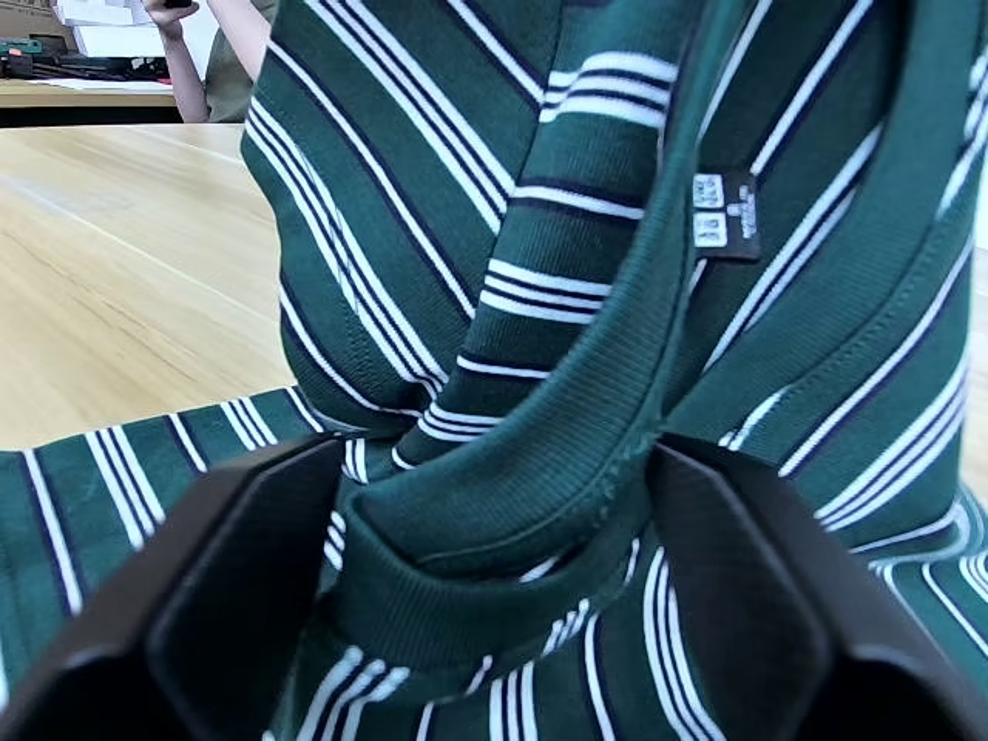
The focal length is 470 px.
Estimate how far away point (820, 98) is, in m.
0.092
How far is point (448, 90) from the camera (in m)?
0.103
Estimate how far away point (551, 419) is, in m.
0.082
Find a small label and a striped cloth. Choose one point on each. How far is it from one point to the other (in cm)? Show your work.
Small label: pixel (726, 201), depth: about 9.8 cm
Striped cloth: pixel (474, 165), depth: about 10.6 cm
Difference across the image: about 5.4 cm
Depth difference = 10.6 - 9.8 = 0.8 cm
Total distance = sqrt(difference across the image^2 + depth difference^2) = sqrt(5.4^2 + 0.8^2) = 5.5 cm
